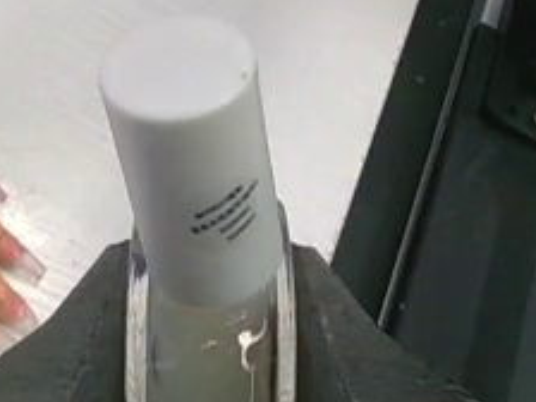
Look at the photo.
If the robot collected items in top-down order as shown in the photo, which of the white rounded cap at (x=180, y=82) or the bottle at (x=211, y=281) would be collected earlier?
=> The white rounded cap
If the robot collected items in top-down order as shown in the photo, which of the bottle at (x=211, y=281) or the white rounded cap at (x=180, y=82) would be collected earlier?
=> The white rounded cap
